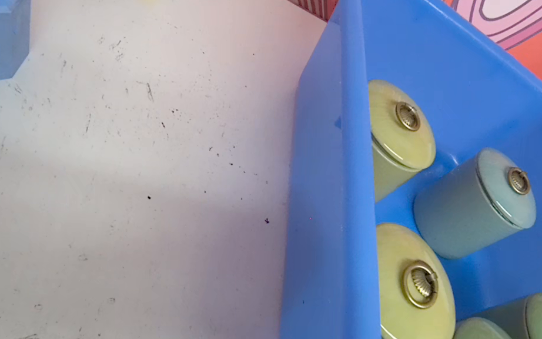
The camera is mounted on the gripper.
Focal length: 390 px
Looking at the point at 214,150 and the point at 408,37, the camera sits closer to the point at 214,150.
In this photo, of the point at 32,145 and the point at 227,45, the one closer to the camera is the point at 32,145.
Measured from the camera, the point at 411,201 is 42.1 centimeters away.
Of the point at 354,319 and the point at 526,114, the one with the larger depth is the point at 526,114.
As the crow flies, the point at 408,37 to the point at 526,114 is 17.5 centimeters.
Going straight from the point at 354,319 to the point at 32,145 covers 22.0 centimeters.
